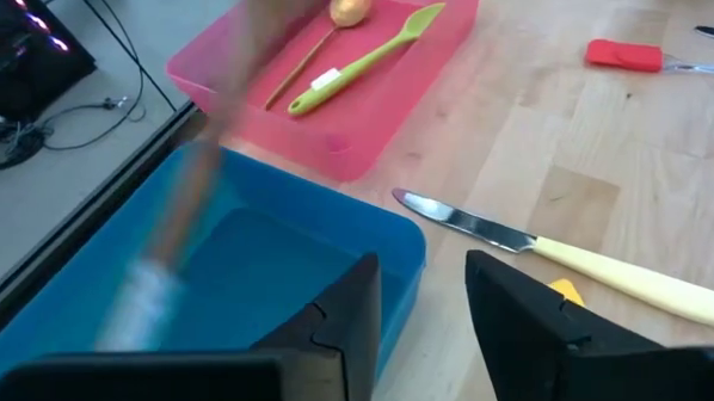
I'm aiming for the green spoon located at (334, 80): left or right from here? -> left
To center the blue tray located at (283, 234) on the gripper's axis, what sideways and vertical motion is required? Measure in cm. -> 8.6 left / 6.9 down
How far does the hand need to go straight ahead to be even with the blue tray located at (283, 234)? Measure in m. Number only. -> 0.164
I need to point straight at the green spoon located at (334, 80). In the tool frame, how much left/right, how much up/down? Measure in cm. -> 5.6 left / 3.5 up
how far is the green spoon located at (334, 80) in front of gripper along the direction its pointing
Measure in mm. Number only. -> 272
